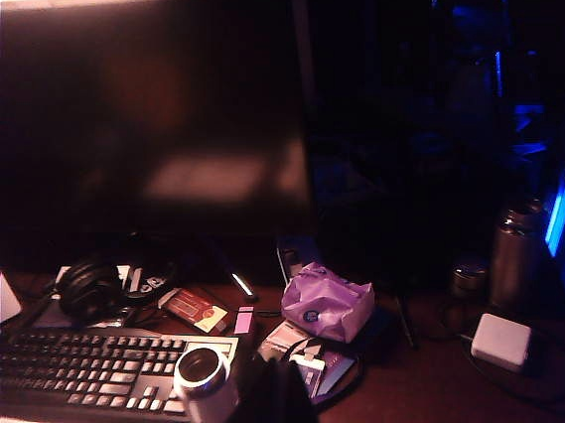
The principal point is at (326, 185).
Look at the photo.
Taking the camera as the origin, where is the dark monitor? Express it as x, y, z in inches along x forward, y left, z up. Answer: [28.2, 10.9, 4.7]
